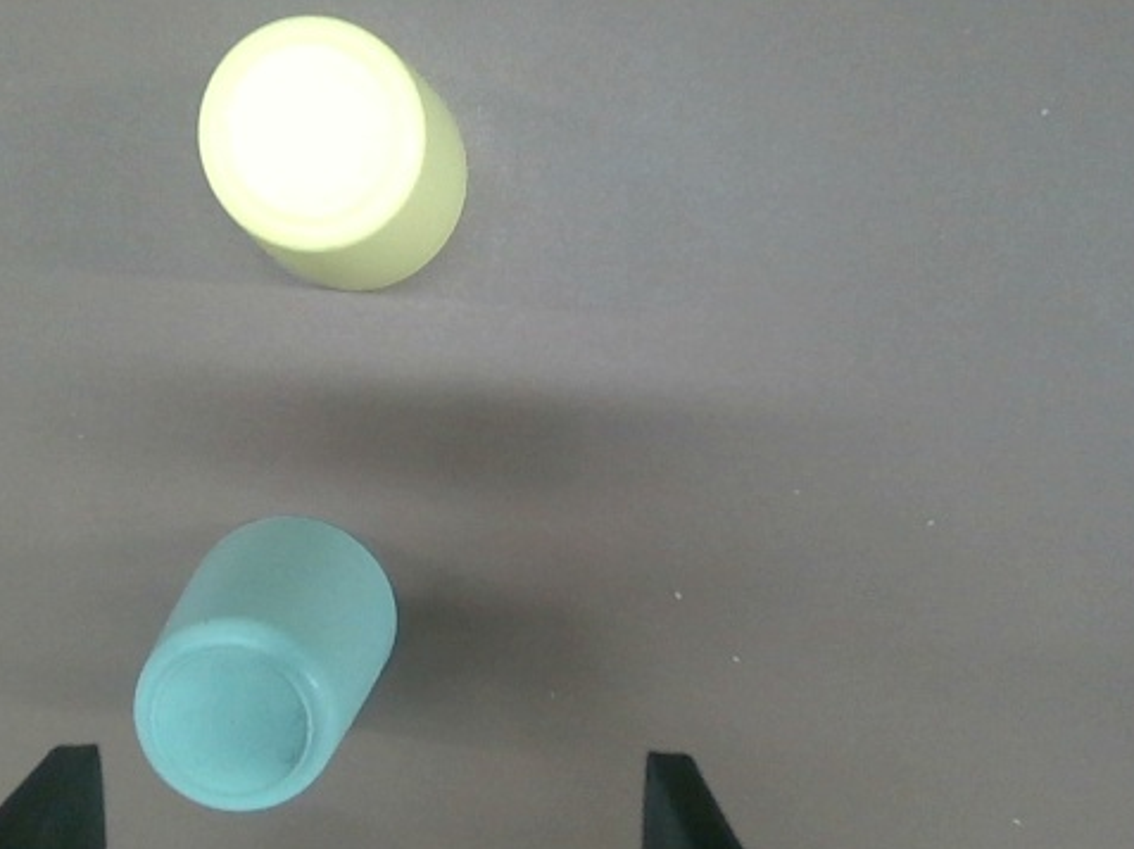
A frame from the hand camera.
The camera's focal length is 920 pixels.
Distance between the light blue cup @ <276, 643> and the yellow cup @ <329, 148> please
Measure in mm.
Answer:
The 3D distance between the light blue cup @ <276, 643> and the yellow cup @ <329, 148> comes to 129 millimeters.
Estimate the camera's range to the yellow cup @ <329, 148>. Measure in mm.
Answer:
The photo places the yellow cup @ <329, 148> at a depth of 226 millimeters.
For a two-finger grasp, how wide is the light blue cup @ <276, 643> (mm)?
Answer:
Width-wise, the light blue cup @ <276, 643> comes in at 59 millimeters.
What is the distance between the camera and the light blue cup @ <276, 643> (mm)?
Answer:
The photo places the light blue cup @ <276, 643> at a depth of 246 millimeters.
